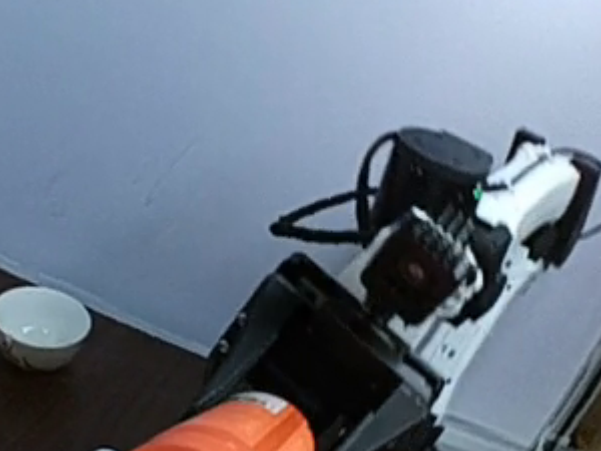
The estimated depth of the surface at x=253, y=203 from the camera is 86 cm.
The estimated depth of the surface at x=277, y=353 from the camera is 33 cm.
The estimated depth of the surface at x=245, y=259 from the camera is 89 cm.
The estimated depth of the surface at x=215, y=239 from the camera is 89 cm.
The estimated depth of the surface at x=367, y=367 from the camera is 31 cm.
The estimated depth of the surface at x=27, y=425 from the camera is 65 cm.
